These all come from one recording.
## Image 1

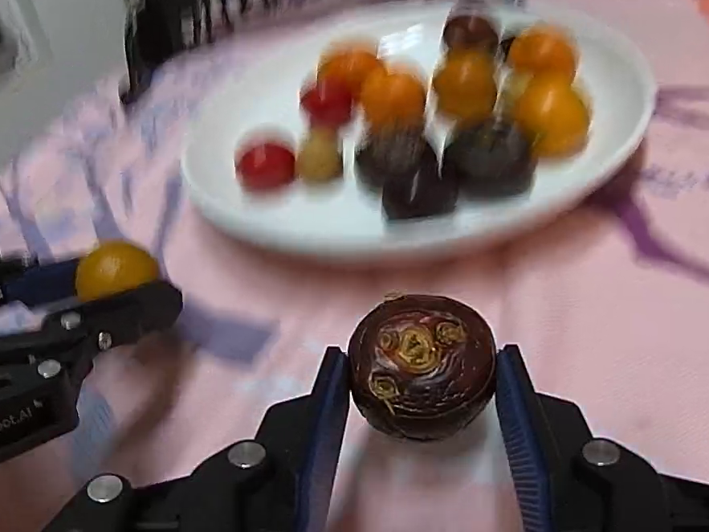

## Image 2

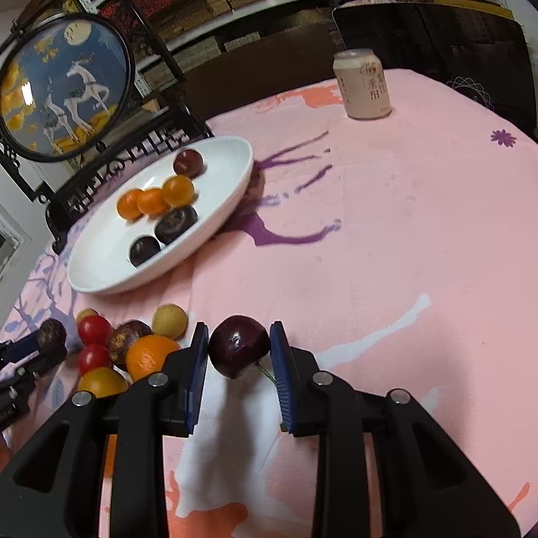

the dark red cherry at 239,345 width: 0.031 meters
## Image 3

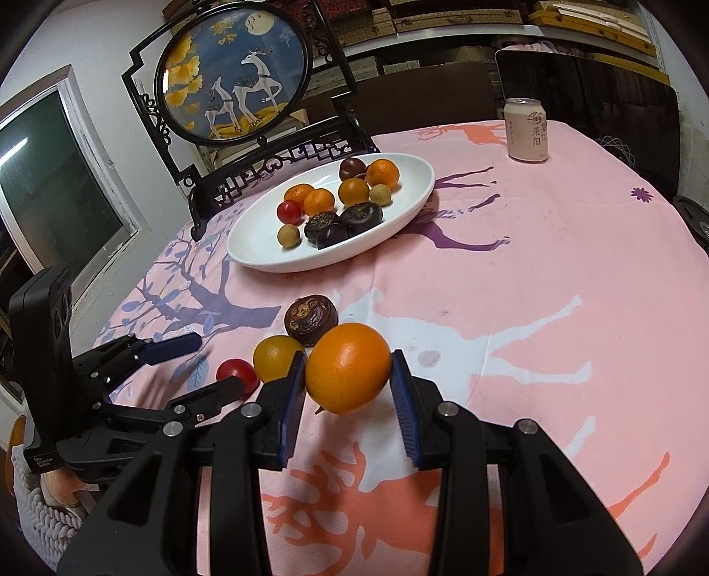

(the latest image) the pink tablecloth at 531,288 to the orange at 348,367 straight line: 0.147 meters
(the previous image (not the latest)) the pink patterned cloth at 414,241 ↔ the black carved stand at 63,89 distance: 0.560 meters
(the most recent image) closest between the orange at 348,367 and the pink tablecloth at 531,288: the orange
